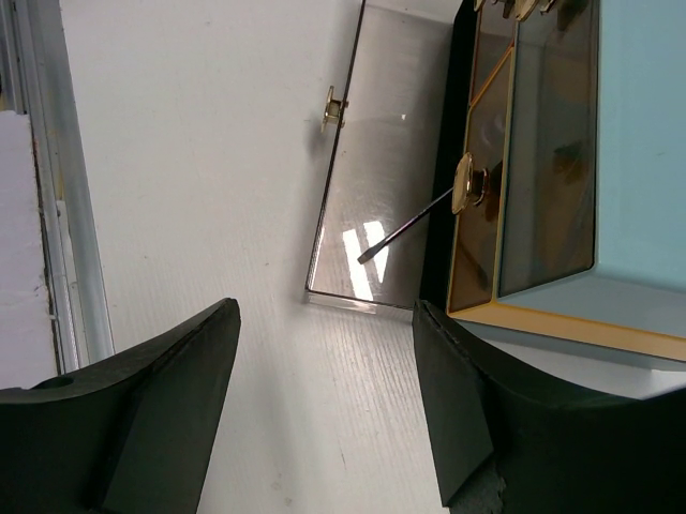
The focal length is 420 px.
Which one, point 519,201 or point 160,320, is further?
point 160,320

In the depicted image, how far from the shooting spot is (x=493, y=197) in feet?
0.794

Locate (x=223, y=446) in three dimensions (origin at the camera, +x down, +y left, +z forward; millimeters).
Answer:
(143, 94, 327)

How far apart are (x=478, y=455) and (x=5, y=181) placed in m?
0.425

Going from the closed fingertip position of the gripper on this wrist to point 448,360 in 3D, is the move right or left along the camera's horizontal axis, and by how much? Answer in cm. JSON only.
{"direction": "right", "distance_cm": 3.2}

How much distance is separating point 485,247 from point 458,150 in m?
0.170

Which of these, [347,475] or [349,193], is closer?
[347,475]

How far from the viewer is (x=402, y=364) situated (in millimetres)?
358

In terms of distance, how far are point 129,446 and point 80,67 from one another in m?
0.433

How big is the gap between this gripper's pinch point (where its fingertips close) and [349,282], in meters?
0.220

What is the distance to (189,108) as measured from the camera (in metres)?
0.389

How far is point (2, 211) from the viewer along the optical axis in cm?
34.3

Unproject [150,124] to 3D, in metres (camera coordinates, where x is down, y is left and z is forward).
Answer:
(-0.127, 0.177, 0.382)

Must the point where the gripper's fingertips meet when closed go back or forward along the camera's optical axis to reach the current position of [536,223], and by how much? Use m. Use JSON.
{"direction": "forward", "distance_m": 0.042}

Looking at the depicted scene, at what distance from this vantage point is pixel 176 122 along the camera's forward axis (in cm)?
38.5

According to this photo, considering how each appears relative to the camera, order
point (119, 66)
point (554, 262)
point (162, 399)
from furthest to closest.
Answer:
point (119, 66), point (554, 262), point (162, 399)

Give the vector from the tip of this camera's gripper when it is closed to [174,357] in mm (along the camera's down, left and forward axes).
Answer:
(4, 31, -56)

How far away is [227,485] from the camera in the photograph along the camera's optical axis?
0.321 m

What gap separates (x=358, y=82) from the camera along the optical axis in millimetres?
416

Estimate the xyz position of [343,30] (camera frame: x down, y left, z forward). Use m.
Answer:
(-0.239, 0.000, 0.428)

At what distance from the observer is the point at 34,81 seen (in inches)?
14.97

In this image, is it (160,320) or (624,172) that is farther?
(160,320)

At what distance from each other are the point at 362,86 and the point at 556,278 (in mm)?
313

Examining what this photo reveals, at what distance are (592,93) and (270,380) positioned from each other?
0.289 meters

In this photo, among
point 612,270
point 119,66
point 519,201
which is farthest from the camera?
point 119,66

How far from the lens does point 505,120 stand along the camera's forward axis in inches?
9.36
